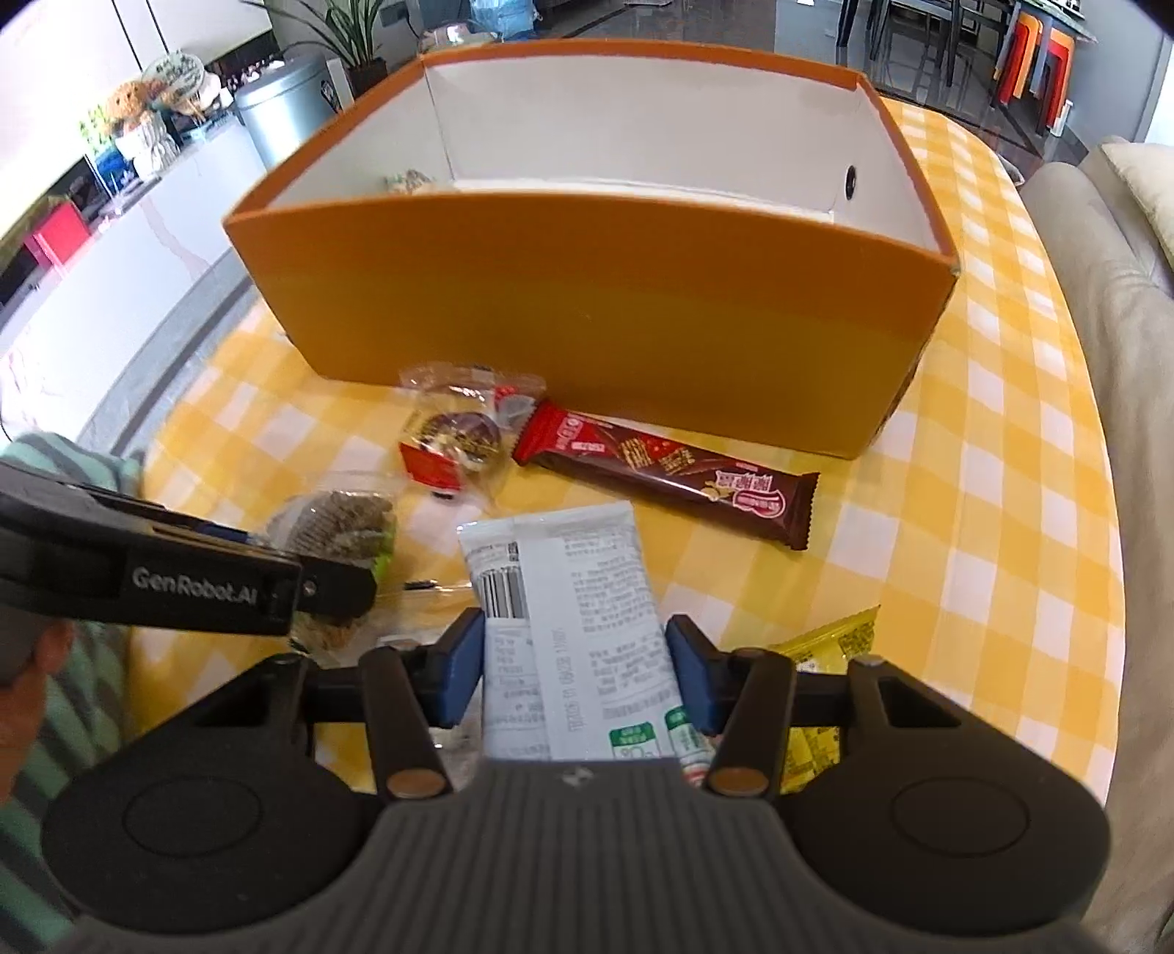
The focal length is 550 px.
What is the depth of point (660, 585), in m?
0.209
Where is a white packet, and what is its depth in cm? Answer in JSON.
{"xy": [566, 588], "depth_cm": 14.5}
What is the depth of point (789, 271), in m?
0.155
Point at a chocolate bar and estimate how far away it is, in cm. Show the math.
Position in the image: (668, 470)
Endpoints: (519, 435), (810, 513)
Apparent size = sqrt((810 - 519)**2 + (513 - 435)**2) = 301 px
Physical size ~ 12.5 cm
Depth = focal length * physical size / apparent size = 550 * 12.5 / 301 = 22.8 cm
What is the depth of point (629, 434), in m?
0.229
